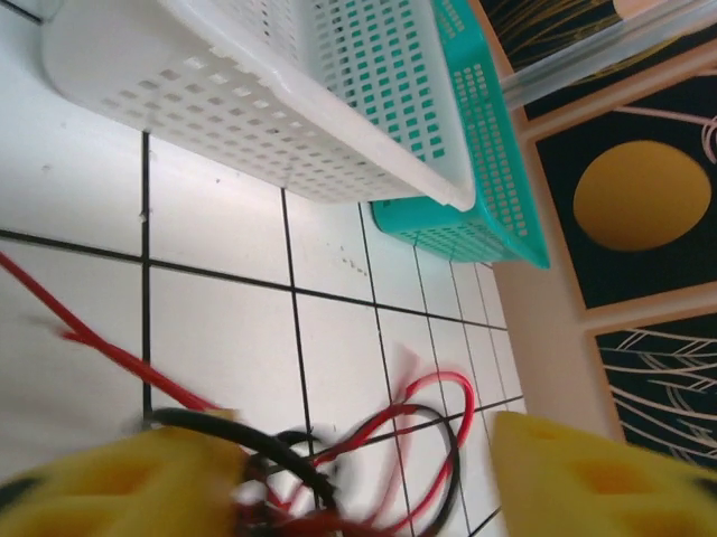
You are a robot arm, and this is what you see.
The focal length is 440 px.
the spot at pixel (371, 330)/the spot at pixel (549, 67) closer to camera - The spot at pixel (371, 330).
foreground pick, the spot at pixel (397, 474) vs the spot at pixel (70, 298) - The spot at pixel (70, 298).
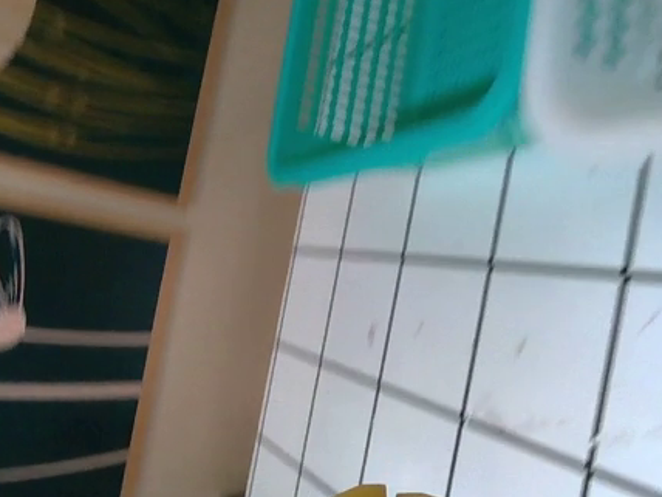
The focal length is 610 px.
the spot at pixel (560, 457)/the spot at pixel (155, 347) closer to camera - The spot at pixel (560, 457).
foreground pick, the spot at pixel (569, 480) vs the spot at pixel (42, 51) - The spot at pixel (569, 480).
